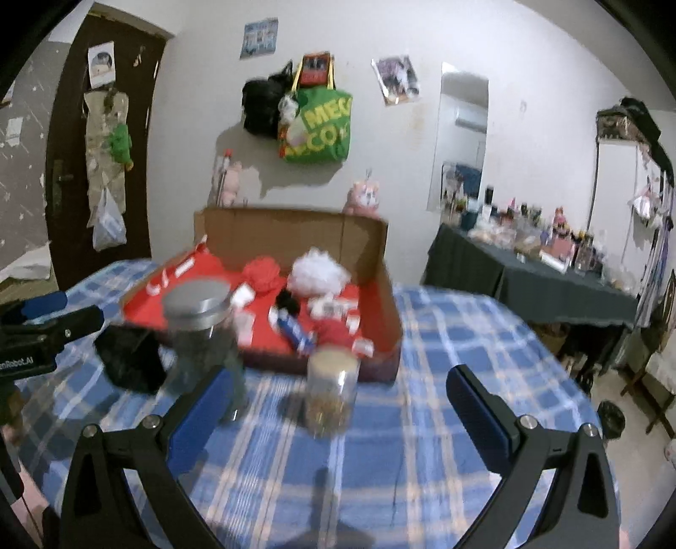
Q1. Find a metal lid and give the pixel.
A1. [197, 300]

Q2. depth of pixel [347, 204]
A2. Maybe 127.1 cm.

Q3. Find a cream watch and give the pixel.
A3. I can't tell, because I don't see any cream watch.

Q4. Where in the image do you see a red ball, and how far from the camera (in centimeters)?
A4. [262, 272], 41.4 cm

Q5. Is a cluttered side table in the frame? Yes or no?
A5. Yes

